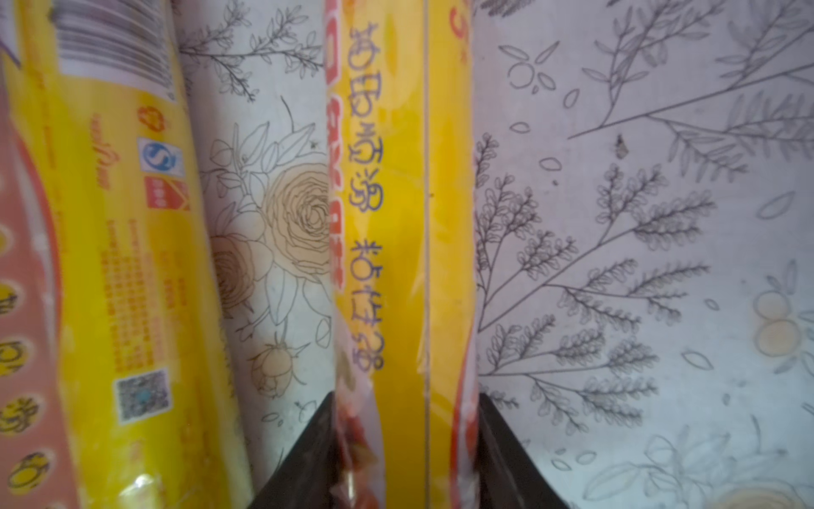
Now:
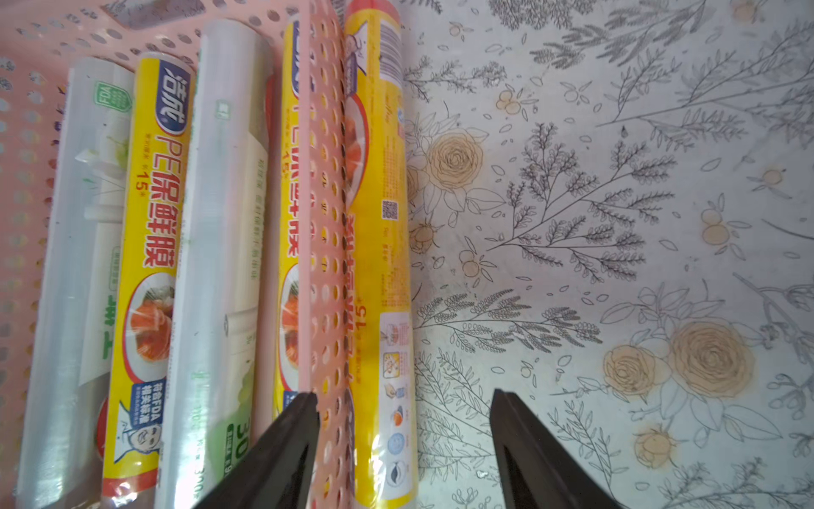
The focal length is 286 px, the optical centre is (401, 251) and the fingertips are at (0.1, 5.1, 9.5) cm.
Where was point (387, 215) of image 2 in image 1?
[136, 410]
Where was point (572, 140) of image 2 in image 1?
[526, 168]
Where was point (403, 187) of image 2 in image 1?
[185, 324]
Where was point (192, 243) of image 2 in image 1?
out of view
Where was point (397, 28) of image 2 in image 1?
out of view
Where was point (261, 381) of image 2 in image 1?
out of view
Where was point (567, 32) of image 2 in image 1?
out of view
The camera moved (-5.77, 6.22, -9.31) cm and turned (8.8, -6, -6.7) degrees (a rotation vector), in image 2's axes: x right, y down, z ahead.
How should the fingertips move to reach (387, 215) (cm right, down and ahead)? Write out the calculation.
Same point in image 1: (136, 410)
Lens distortion: small
With the camera's turn undone = (136, 410) rotated by (-8.8, 6, 6.7) degrees = (148, 423)
Disparity in x = 148 - 387 = -239 px
Pixels from centre = 148 - 401 = -253 px
Depth = (focal length × move right - pixels from centre × move ahead) / disparity = (286 × (-5.77) - (-253) × (-9.31)) / (-239) = (-1650.22 - 2355.43) / (-239) = -4005.65 / (-239) = 16.8 cm
Right of the camera = (x - centre x) × depth / focal length = (387 - 401) × 16.8 / 286 = -0.8 cm
Down from the camera = (y - centre y) × depth / focal length = (215 - 251) × 16.8 / 286 = -2.1 cm
Offset = (right, down, depth) - fingertips = (-0.8, -2.1, 16.8) - (0.1, 5.1, 9.5) = (-0.9, -7.2, 7.3) cm
Between the fingers? no
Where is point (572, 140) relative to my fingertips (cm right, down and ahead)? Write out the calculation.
Same point in image 1: (526, 168)
Lens distortion: small
With the camera's turn undone = (526, 168) rotated by (-8.8, 6, 6.7) degrees = (566, 228)
Disparity in y = 228 - 140 = 88 px
Pixels from centre = 228 - 251 = -23 px
Depth = (focal length × move down - pixels from centre × move ahead) / disparity = (286 × 6.22 - (-23) × (-9.31)) / 88 = (1778.92 - 214.13) / 88 = 1564.79 / 88 = 17.8 cm
Right of the camera ≈ 10.6 cm
Down from the camera ≈ -6.4 cm
Offset = (right, down, depth) - fingertips = (10.6, -6.4, 17.8) - (0.1, 5.1, 9.5) = (10.5, -11.5, 8.3) cm
Between the fingers? no
